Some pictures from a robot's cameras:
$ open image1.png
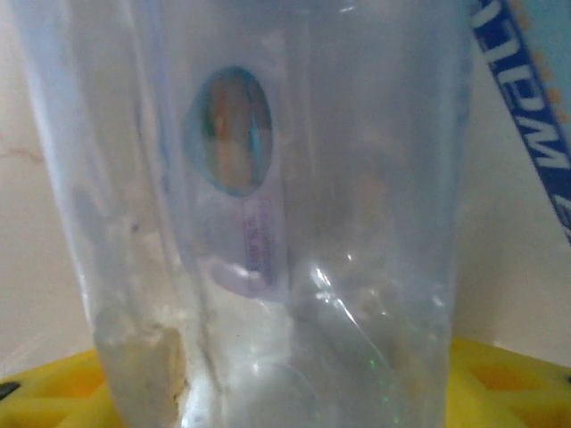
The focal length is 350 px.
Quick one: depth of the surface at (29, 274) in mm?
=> 109 mm
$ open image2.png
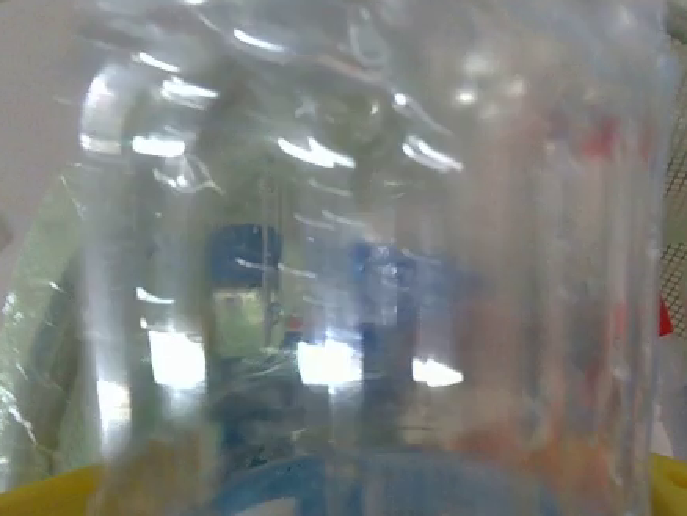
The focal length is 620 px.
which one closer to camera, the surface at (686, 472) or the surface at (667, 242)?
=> the surface at (686, 472)
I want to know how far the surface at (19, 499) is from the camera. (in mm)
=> 78 mm
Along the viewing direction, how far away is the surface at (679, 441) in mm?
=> 178 mm
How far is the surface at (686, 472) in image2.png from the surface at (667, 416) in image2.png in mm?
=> 116 mm
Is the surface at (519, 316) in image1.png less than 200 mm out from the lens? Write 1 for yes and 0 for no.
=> 1
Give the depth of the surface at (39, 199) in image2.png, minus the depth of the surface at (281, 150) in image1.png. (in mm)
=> 286 mm
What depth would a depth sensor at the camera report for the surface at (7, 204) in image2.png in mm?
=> 355 mm
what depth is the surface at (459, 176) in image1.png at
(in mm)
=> 75 mm
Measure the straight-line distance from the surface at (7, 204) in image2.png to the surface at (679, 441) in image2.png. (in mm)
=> 350 mm
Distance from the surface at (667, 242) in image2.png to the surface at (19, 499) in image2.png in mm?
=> 187 mm
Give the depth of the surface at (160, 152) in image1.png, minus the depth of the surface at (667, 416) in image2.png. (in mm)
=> -99 mm
